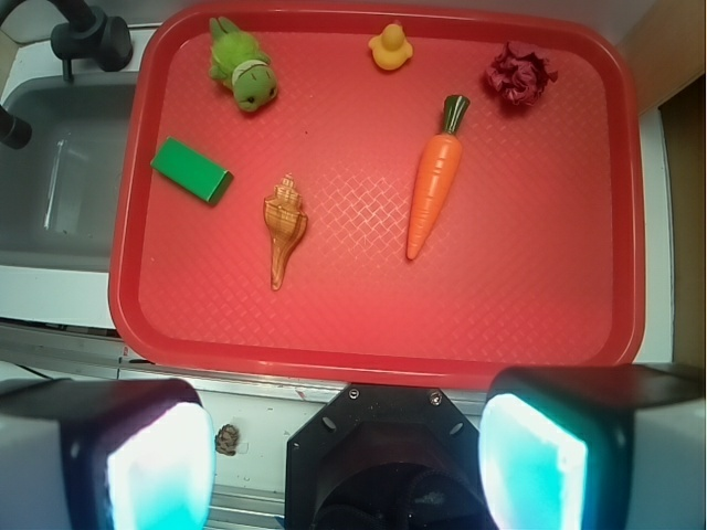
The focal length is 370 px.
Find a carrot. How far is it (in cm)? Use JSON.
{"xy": [433, 182], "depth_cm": 27.6}
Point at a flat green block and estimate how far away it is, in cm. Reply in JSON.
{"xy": [190, 170], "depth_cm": 28.6}
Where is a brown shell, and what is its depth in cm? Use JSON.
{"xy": [284, 226], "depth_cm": 27.3}
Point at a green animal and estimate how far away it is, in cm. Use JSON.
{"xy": [244, 66], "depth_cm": 27.2}
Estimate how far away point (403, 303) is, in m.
0.285
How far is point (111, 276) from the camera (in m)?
0.278
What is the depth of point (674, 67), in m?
0.243
